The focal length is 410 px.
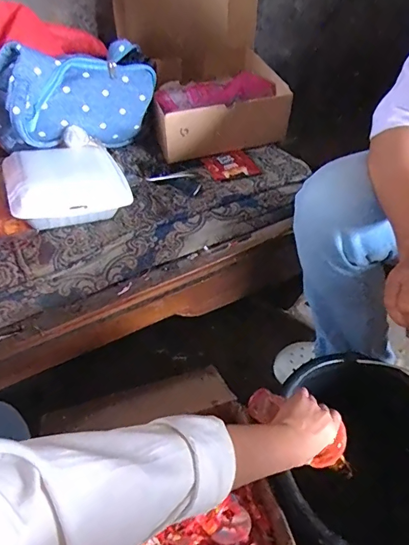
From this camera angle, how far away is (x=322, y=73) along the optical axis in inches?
53.84

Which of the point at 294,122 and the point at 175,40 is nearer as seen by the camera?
the point at 175,40

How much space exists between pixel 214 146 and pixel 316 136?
2.898 feet

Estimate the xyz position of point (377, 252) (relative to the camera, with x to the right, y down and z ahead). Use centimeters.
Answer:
(24.3, -2.8, 58.3)

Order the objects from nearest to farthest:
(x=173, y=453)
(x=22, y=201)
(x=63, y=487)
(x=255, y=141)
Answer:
(x=63, y=487) < (x=173, y=453) < (x=22, y=201) < (x=255, y=141)

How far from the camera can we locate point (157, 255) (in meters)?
0.666

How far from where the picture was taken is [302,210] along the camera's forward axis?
61.2 centimetres

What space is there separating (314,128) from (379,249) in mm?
1075

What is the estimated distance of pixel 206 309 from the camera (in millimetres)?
768

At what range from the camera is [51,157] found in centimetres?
67.5

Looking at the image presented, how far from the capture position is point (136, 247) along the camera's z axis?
0.651m

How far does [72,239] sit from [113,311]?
0.134m

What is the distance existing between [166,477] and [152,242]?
42.5 cm

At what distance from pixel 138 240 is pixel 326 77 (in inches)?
42.53

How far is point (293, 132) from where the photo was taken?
149.2cm

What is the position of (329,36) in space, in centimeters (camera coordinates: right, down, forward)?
(38.9, -73.8, 127.8)

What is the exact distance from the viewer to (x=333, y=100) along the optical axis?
1.465 meters

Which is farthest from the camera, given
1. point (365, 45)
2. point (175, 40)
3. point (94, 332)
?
point (365, 45)

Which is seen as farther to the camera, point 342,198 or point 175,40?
point 175,40

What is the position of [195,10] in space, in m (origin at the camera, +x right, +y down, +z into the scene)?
(-0.021, -0.614, 0.940)

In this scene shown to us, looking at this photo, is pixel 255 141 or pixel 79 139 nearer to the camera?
pixel 79 139

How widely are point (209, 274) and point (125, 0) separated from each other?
2.153ft

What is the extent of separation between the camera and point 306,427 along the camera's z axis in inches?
18.24
